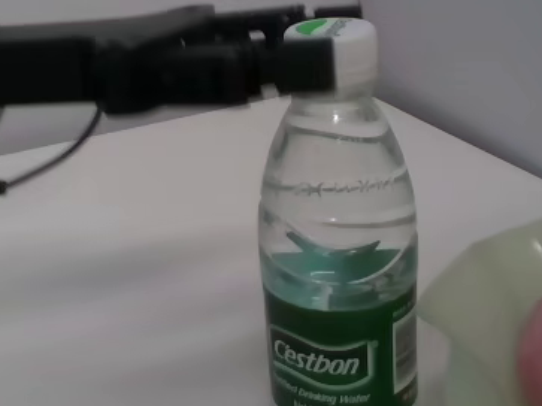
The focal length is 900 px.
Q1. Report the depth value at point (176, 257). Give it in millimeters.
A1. Roughly 552mm.

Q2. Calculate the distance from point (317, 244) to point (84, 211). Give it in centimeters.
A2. 33.2cm

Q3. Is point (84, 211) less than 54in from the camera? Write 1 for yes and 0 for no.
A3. 1

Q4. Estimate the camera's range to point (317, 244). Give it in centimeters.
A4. It's roughly 32.4cm from the lens.

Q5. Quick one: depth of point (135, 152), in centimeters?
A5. 71.8cm from the camera.

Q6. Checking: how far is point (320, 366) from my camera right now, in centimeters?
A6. Around 34.1cm.

